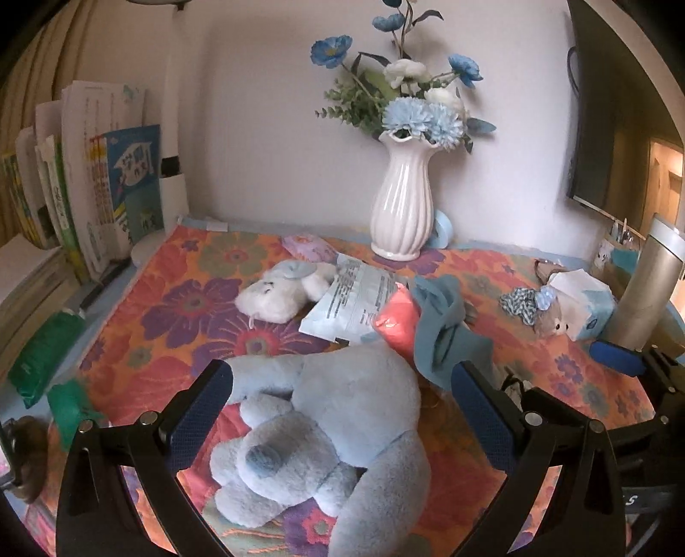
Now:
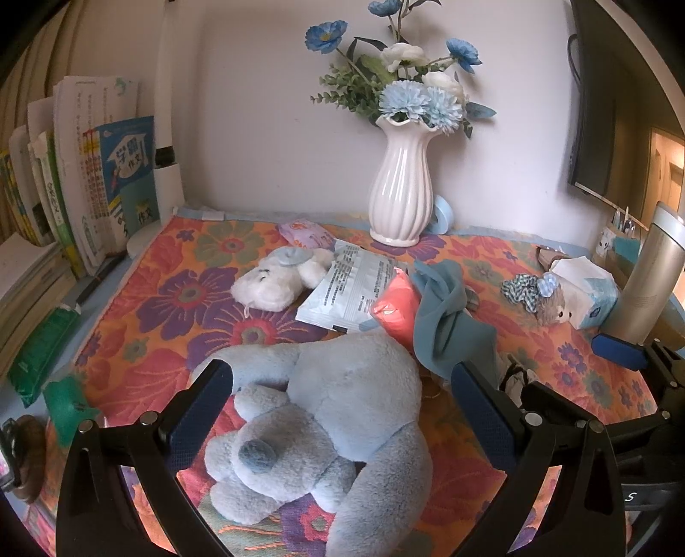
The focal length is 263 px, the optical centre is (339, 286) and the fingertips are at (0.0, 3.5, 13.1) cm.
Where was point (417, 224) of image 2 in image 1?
[417, 238]
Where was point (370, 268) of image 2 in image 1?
[371, 281]
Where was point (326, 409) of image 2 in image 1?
[330, 416]
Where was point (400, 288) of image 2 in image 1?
[400, 302]
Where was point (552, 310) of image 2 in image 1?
[549, 323]
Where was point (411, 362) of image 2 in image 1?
[411, 373]
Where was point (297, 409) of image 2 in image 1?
[301, 417]
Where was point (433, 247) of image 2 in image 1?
[433, 261]
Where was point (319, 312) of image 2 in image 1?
[322, 325]
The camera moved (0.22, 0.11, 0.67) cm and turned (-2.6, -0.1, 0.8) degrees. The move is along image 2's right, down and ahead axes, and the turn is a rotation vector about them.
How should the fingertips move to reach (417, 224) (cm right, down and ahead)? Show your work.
Same point in image 1: (417, 238)
Lens distortion: small
Corrected for the turn = (417, 238) rotated by (2.6, 0.1, -0.8) degrees = (417, 224)
Parallax in x = 417 − 417 = 0 px, too small to triangulate
Estimated depth ≈ 32.0 cm
Right of the camera ≈ 10.0 cm
Down from the camera ≈ -7.9 cm
From the fingertips = (right, down, depth) − fingertips = (10.0, -7.9, 32.0) − (0.0, 3.5, 13.1) = (10.0, -11.4, 18.9) cm
Would the fingertips close on that exact spot? no
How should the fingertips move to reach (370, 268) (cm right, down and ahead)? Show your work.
Same point in image 1: (371, 281)
Lens distortion: small
Corrected for the turn = (371, 281) rotated by (2.6, 0.1, -0.8) degrees = (371, 269)
Parallax in x = 371 − 370 = 1 px, too small to triangulate
Estimated depth ≈ 23.3 cm
Right of the camera = (x − centre x) × depth / focal length = (370 − 339) × 23.3 / 263 = 2.7 cm
Down from the camera = (y − centre y) × depth / focal length = (268 − 286) × 23.3 / 263 = -1.6 cm
From the fingertips = (right, down, depth) − fingertips = (2.7, -1.6, 23.3) − (0.0, 3.5, 13.1) = (2.7, -5.1, 10.2) cm
Would the fingertips close on that exact spot? no
